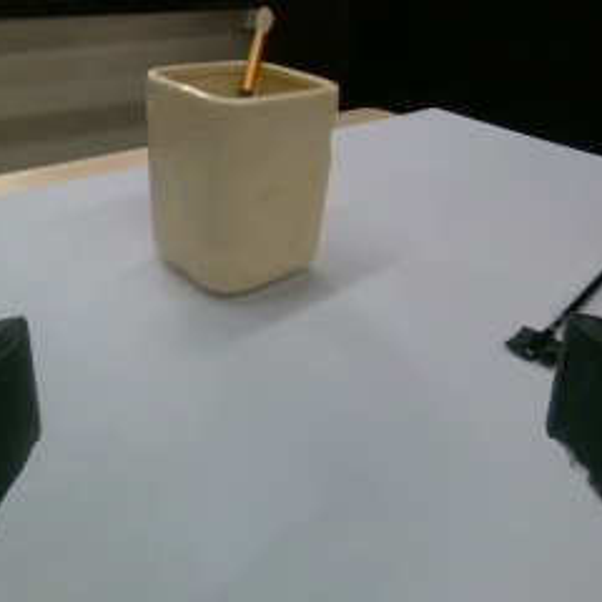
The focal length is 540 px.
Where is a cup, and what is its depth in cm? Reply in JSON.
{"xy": [239, 149], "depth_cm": 25.2}
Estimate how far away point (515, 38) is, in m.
1.078
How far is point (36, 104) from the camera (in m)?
1.429
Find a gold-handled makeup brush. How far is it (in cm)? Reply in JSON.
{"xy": [254, 53], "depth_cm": 31.2}
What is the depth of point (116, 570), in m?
0.171
